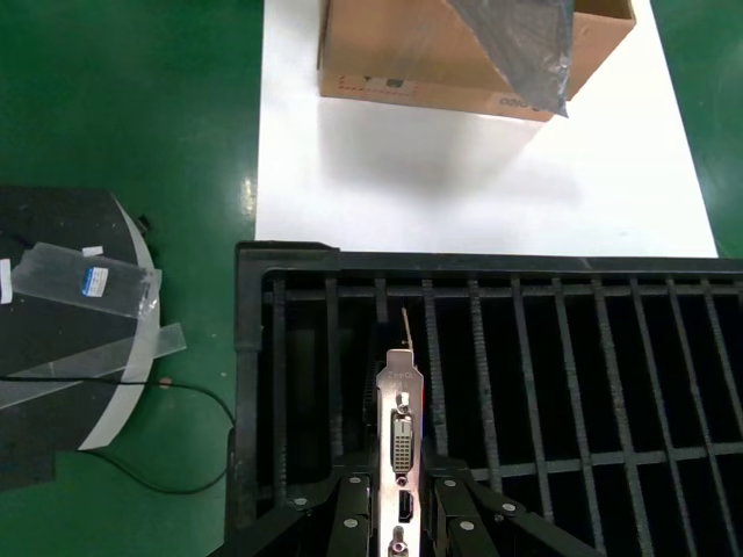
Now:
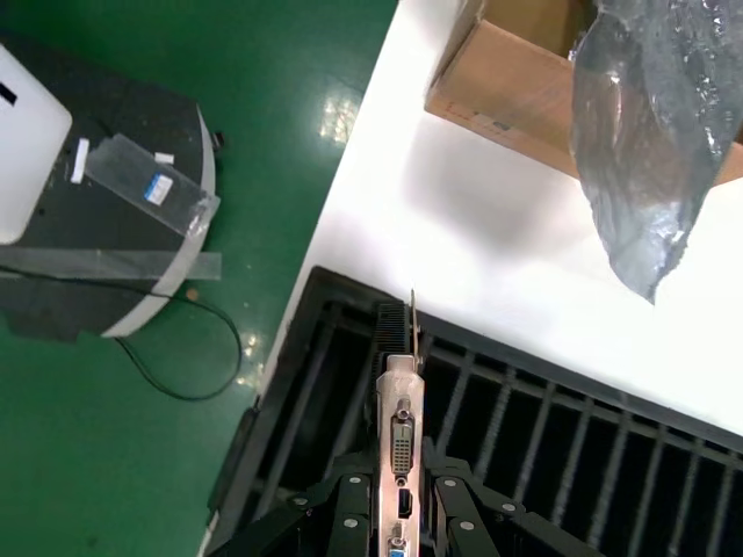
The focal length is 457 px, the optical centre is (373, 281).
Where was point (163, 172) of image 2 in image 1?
[95, 264]
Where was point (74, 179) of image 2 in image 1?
[4, 300]
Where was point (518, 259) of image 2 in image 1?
[456, 198]
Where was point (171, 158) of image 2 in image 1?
[99, 249]
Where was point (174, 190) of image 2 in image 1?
[112, 278]
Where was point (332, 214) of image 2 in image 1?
[267, 211]
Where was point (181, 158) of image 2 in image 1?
[110, 246]
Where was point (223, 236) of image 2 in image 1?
[178, 312]
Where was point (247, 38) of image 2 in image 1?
[143, 126]
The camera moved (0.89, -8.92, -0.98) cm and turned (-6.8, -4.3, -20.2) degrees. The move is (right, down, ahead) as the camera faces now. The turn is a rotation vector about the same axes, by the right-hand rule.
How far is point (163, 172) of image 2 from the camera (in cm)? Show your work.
Same point in image 1: (95, 264)
Lens distortion: small
With the camera's turn undone = (95, 264) rotated by (6.8, 4.3, 20.2) degrees = (165, 124)
Parallax in y = 124 - 172 = -48 px
Pixels from centre = 124 - 281 = -157 px
Depth = (focal length * move down - pixels from centre * move ahead) / parallax = (457 * (-8.92) - (-157) * (-0.98)) / (-48) = (-4076.44 - 153.86) / (-48) = -4230.3 / (-48) = 88.1 cm
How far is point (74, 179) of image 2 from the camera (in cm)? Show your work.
Same point in image 1: (4, 300)
Lens distortion: small
With the camera's turn undone = (4, 300) rotated by (6.8, 4.3, 20.2) degrees = (75, 129)
Parallax in y = 129 - 179 = -50 px
Pixels from centre = 129 - 281 = -152 px
Depth = (focal length * move down - pixels from centre * move ahead) / parallax = (457 * (-8.92) - (-152) * (-0.98)) / (-50) = (-4076.44 - 148.96) / (-50) = -4225.4 / (-50) = 84.5 cm
